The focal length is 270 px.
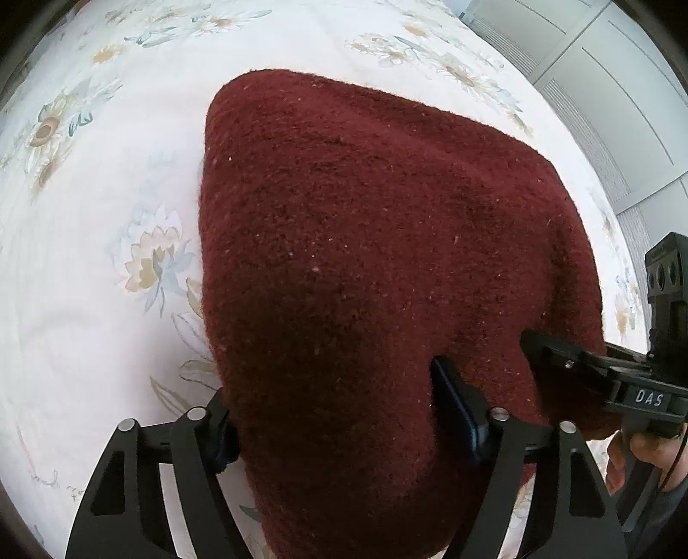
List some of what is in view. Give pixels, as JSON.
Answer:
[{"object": "dark red knitted garment", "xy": [379, 267]}, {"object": "floral bedsheet", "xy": [86, 241]}]

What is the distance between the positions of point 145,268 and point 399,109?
0.160 metres

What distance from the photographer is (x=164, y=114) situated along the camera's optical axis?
0.136m

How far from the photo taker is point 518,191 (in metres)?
0.120

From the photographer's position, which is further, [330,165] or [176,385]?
[176,385]

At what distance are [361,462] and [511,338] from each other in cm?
10.1

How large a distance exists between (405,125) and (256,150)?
0.256 ft

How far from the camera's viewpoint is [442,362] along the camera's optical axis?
0.092 metres

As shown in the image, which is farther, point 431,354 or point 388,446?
point 431,354

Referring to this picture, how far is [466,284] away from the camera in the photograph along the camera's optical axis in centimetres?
11.0

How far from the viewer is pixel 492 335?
0.372 feet

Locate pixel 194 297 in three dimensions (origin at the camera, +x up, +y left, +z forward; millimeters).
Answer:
(-4, 77, 120)

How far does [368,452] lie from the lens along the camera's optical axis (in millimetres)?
66

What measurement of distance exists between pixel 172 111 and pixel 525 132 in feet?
1.407

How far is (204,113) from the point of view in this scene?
0.144 m

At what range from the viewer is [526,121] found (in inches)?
11.48

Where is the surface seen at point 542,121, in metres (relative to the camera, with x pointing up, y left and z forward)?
(0.331, -0.390, 0.332)

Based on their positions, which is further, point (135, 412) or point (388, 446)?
point (135, 412)
